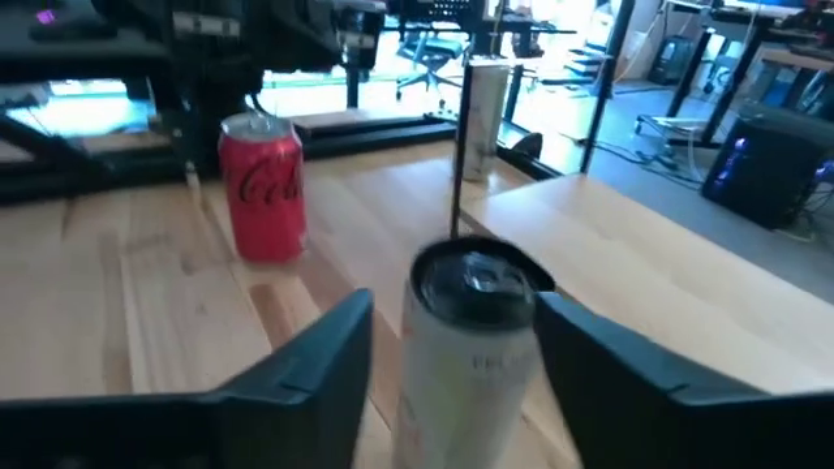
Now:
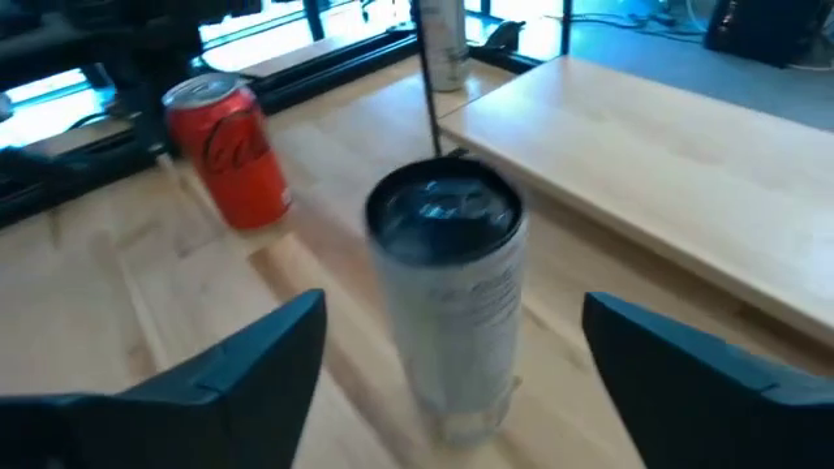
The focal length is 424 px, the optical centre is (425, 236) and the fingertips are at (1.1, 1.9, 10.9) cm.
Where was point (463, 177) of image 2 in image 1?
[499, 257]
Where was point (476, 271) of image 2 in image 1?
[505, 344]
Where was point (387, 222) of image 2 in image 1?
[427, 283]
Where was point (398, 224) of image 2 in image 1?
[435, 288]
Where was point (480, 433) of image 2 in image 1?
out of view
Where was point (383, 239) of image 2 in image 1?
[424, 298]
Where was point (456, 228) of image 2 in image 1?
[492, 301]
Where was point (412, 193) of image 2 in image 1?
[454, 261]
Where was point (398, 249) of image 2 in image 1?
[438, 310]
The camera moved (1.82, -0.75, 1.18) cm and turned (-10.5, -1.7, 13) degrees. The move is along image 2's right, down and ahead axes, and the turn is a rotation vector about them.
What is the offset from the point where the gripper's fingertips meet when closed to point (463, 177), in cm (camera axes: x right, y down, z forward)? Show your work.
In image 1: (499, 257)
Lens distortion: small
With the camera's turn undone = (499, 257) rotated by (10.5, 1.7, -13) degrees = (507, 160)
Parallax in x = 507 - 463 = 44 px
Pixels from centre = 507 - 425 = 82 px
Depth = (focal length * move right - pixels from centre * move ahead) / parallax = (424 * 1.82 - 82 * 1.18) / 44 = (771.68 - 96.76) / 44 = 674.92 / 44 = 15.3 cm
Right of the camera = (x - centre x) * depth / focal length = (463 - 425) * 15.3 / 424 = 1.4 cm
Down from the camera = (y - centre y) * depth / focal length = (177 - 236) * 15.3 / 424 = -2.1 cm
From the fingertips = (right, down, depth) - fingertips = (1.4, -2.1, 15.3) - (1.1, 1.9, 10.9) = (0.3, -4.0, 4.4) cm
Between the fingers? no
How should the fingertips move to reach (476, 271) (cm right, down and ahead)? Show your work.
In image 1: (505, 344)
Lens distortion: small
With the camera's turn undone = (505, 344) rotated by (10.5, 1.7, -13) degrees = (529, 244)
Parallax in x = 529 - 476 = 53 px
Pixels from centre = 529 - 425 = 104 px
Depth = (focal length * move right - pixels from centre * move ahead) / parallax = (424 * 1.82 - 104 * 1.18) / 53 = (771.68 - 122.72) / 53 = 648.96 / 53 = 12.2 cm
Right of the camera = (x - centre x) * depth / focal length = (476 - 425) * 12.2 / 424 = 1.5 cm
Down from the camera = (y - centre y) * depth / focal length = (271 - 236) * 12.2 / 424 = 1.0 cm
From the fingertips = (right, down, depth) - fingertips = (1.5, 1.0, 12.2) - (1.1, 1.9, 10.9) = (0.4, -0.9, 1.3) cm
Between the fingers? maybe
